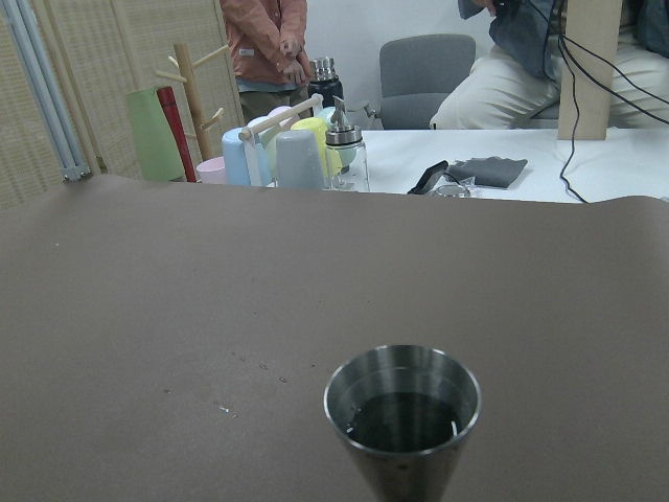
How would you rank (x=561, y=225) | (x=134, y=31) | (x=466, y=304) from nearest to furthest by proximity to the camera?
(x=466, y=304) → (x=561, y=225) → (x=134, y=31)

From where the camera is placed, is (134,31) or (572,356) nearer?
(572,356)

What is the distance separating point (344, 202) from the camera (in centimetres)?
60.2

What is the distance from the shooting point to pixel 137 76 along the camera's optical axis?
1.60 m

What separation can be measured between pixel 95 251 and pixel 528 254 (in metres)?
0.47

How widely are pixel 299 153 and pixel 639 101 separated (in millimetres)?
959

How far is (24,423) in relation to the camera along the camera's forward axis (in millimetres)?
325

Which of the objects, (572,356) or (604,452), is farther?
(572,356)

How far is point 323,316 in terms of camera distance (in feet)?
1.28

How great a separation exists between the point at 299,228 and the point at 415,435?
399 millimetres

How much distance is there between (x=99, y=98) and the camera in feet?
4.62

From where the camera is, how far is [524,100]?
1310 millimetres

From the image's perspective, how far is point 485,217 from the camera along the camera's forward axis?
517 millimetres

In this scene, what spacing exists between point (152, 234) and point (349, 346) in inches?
13.42

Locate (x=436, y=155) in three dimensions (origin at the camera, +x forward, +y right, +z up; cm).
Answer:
(106.5, 22.2, 21.6)

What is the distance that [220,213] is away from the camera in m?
0.62

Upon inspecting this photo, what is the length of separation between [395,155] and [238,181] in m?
0.46

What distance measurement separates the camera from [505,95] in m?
1.28

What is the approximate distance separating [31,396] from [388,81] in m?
2.19

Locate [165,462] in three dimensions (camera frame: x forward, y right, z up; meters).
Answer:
(0.281, -0.098, -0.121)

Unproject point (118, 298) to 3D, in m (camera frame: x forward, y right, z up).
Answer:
(0.460, -0.205, -0.042)

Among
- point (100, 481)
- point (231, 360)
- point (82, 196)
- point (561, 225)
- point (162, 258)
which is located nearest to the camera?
point (100, 481)

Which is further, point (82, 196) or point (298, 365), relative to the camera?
point (82, 196)
